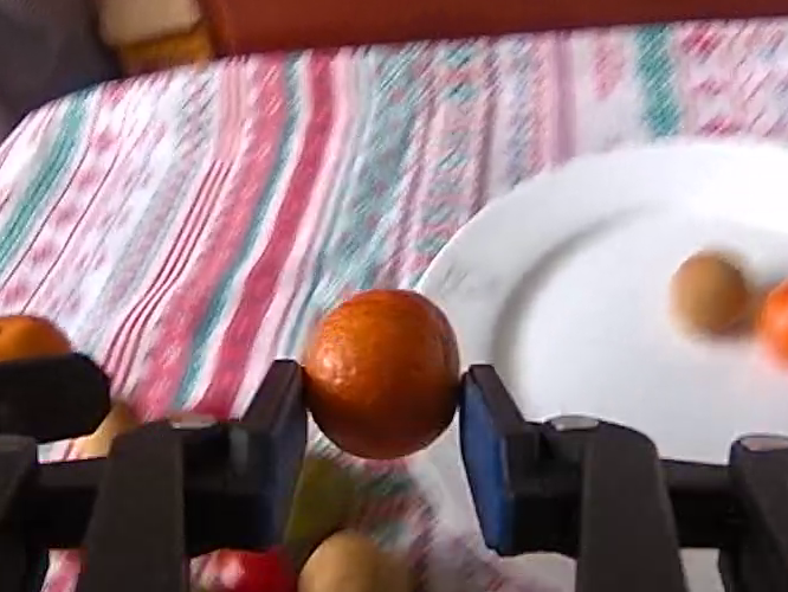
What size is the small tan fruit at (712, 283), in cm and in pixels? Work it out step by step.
Physical span ≈ 2.7 cm
Endpoints: (712, 252), (712, 338)
Span in pixels = 338 − 252 = 86 px
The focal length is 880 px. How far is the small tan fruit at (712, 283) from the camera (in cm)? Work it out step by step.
Depth = focal length × physical span ÷ span in pixels = 880 × 2.7 ÷ 86 = 27.6 cm
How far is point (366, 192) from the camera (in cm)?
38.3
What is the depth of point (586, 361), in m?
0.28
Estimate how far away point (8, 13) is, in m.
0.59
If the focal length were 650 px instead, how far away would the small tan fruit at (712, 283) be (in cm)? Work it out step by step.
Depth = focal length × physical span ÷ span in pixels = 650 × 2.7 ÷ 86 = 20.4 cm
